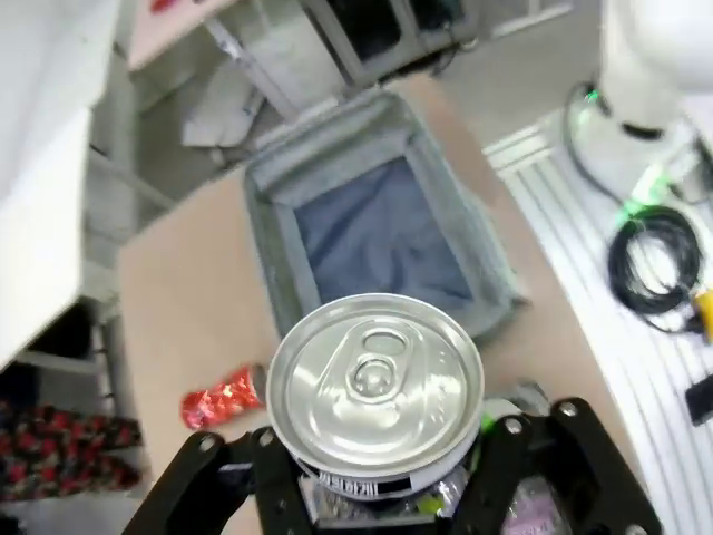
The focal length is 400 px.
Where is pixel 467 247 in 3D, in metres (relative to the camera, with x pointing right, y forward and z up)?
(0.119, 0.426, 0.028)

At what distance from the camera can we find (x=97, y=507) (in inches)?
51.30

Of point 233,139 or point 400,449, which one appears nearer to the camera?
point 400,449

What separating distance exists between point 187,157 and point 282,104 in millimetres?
653

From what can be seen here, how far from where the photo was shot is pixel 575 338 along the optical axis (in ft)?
1.213

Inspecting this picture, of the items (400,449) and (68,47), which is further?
(68,47)

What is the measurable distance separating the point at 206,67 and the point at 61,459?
7.195 ft

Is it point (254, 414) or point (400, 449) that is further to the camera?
point (254, 414)

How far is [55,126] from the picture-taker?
44.90 inches

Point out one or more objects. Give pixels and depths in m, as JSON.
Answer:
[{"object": "black-and-blue can", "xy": [375, 385], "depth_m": 0.103}]

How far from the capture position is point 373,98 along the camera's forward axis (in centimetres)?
43.7

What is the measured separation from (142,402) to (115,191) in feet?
5.427

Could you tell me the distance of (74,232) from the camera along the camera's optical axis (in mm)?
723

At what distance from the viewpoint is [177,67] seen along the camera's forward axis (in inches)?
88.40

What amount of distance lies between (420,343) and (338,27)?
1.537 m

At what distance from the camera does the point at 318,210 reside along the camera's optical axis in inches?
19.90

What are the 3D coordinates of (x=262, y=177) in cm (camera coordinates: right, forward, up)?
(-11.7, 48.2, 11.9)

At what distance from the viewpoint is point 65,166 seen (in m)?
0.832
